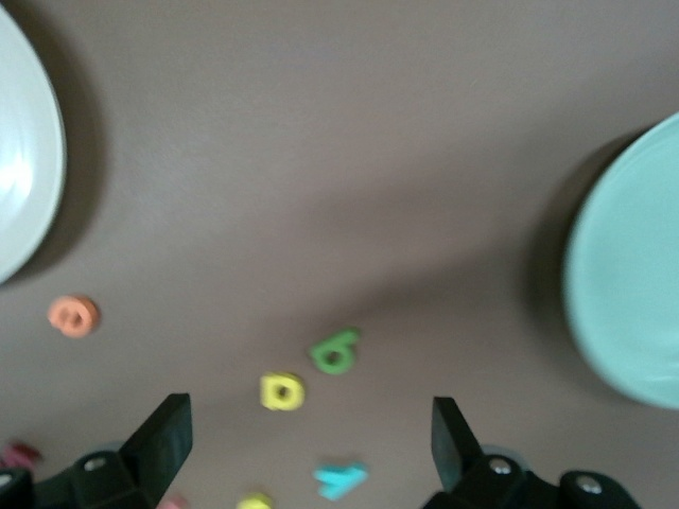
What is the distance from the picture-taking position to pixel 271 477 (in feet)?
0.989

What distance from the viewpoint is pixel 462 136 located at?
25.6cm

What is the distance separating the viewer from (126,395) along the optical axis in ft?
0.942

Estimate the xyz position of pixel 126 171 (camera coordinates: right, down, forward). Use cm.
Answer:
(-13.6, -5.4, 25.8)

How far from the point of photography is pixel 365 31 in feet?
0.800

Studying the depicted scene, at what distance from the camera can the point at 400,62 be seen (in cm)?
24.7

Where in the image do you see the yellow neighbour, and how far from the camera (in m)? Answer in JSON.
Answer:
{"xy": [281, 391], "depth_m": 0.289}

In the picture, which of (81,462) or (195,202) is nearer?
(81,462)

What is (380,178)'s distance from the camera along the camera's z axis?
0.855ft

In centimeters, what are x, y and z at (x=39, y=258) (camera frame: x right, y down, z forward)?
(-19.9, 0.1, 26.7)

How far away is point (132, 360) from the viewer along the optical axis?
0.925 ft

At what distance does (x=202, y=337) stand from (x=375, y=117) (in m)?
0.185

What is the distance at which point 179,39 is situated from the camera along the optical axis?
243mm

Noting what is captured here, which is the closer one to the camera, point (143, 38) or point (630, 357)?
point (143, 38)

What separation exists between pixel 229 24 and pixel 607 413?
14.35 inches

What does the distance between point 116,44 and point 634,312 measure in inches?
14.61

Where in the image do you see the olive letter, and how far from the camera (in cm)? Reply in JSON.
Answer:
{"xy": [336, 351], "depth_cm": 28.1}

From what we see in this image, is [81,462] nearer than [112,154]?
Yes

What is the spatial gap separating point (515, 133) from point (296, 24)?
0.149m
